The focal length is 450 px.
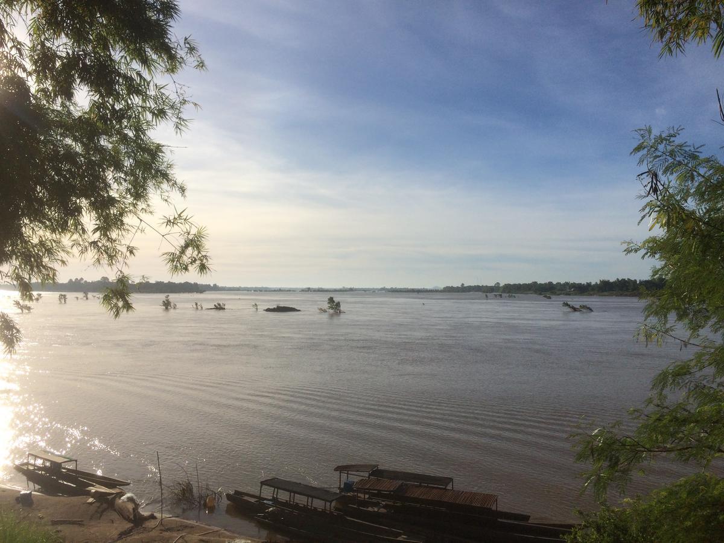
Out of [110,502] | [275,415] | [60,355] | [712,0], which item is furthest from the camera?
[60,355]

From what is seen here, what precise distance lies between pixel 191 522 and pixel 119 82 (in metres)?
11.8

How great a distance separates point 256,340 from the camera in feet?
176

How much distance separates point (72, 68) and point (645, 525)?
11.4 m

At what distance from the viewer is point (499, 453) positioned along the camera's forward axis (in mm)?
17859

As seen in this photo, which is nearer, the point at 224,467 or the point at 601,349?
the point at 224,467

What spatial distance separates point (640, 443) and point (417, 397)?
63.1 ft

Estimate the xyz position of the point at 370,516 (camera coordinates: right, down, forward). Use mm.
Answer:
(222, 6671, 12203)

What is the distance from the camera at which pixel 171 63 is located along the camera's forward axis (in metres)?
7.86

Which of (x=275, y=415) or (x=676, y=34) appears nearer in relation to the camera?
(x=676, y=34)

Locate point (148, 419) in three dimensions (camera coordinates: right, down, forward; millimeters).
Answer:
(-10719, 7423, 22484)

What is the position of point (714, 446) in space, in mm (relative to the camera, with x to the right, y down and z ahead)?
(5162, 2570, 6578)

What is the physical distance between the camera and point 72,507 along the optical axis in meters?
13.0

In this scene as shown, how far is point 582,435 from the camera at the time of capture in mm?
8391

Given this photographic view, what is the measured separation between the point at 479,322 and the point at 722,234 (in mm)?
76449

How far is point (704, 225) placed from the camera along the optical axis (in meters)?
5.89

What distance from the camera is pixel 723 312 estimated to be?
6965mm

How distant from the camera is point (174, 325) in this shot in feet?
250

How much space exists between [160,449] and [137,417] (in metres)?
5.10

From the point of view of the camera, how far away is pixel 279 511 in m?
13.1

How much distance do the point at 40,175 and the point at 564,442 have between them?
20202 millimetres

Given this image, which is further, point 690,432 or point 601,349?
point 601,349

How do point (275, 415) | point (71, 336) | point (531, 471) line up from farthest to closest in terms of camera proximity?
point (71, 336) → point (275, 415) → point (531, 471)
